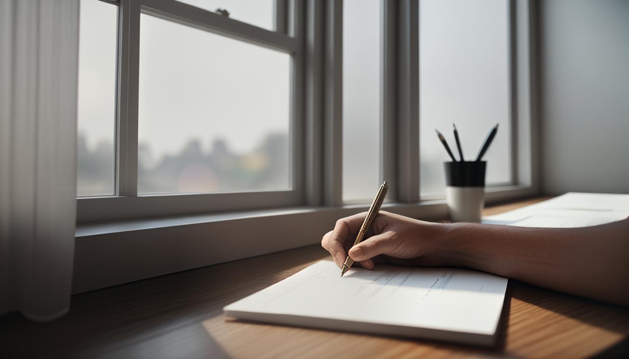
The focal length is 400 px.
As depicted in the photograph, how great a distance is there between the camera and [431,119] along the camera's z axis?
1.59 metres

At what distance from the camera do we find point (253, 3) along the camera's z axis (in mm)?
1039

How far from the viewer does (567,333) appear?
1.41 ft

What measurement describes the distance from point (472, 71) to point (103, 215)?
67.0 inches

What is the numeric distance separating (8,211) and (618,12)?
8.27 feet

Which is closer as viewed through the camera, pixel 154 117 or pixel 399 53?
pixel 154 117

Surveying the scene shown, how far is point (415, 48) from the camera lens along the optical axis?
1.38m

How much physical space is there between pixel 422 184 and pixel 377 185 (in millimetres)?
267

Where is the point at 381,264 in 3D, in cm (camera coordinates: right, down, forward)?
(12, 15, 71)

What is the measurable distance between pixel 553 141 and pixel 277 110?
5.95ft

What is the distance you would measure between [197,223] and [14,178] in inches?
12.6

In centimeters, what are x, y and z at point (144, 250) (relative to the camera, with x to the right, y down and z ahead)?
(-28, 12, 65)

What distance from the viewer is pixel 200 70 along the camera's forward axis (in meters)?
0.92

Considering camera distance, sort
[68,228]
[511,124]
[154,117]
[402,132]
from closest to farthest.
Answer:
[68,228] → [154,117] → [402,132] → [511,124]

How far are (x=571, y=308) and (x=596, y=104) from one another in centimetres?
196

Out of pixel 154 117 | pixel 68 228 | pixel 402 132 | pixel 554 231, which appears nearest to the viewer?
pixel 68 228

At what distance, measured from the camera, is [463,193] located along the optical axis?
3.79ft

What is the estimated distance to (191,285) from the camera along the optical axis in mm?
626

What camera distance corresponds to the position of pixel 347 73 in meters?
1.25

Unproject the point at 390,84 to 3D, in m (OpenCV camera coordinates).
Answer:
(0.26, -0.33, 1.36)

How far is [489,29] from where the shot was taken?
2.02 meters

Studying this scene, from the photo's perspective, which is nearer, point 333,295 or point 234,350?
point 234,350

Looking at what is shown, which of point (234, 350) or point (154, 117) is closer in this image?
point (234, 350)
